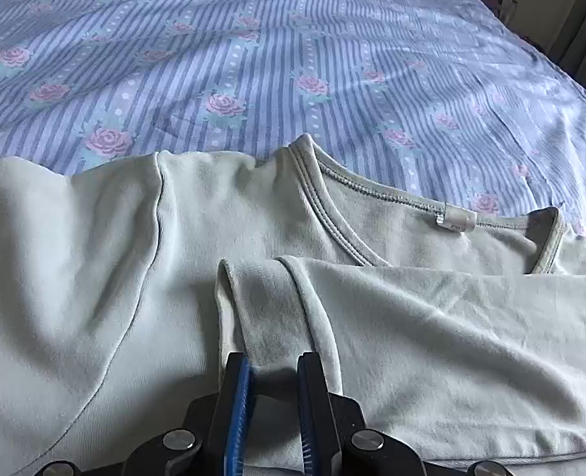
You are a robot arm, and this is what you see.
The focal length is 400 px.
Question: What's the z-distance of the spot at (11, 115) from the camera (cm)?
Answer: 16.3

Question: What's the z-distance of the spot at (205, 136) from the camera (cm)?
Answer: 18.7

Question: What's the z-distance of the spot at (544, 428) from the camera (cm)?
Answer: 13.1

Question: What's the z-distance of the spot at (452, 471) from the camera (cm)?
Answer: 6.4

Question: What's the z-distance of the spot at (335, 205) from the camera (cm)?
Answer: 17.9

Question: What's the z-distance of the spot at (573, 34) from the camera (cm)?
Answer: 162.2

